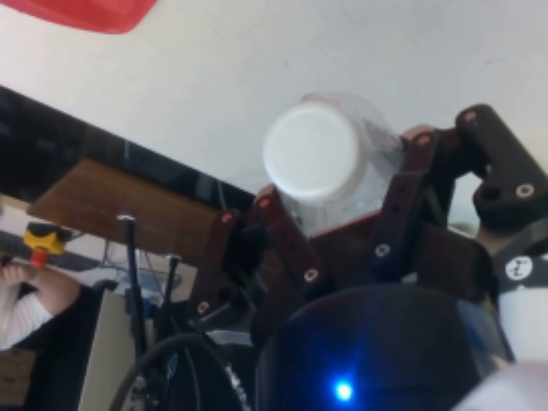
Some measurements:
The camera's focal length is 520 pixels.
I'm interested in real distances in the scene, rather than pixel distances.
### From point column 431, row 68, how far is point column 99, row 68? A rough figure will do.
Roughly 15 inches.

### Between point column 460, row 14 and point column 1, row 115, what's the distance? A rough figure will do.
Roughly 47 inches.

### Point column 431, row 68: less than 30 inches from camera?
Yep.

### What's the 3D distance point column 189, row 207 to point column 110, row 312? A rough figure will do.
Roughly 20 inches.

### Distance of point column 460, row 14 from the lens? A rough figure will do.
Roughly 19 inches.

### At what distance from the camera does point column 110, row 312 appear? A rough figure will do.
Roughly 55 inches.

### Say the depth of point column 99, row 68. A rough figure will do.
Roughly 24 inches.

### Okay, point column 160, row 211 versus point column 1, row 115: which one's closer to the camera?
Point column 160, row 211.

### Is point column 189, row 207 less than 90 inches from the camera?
Yep.

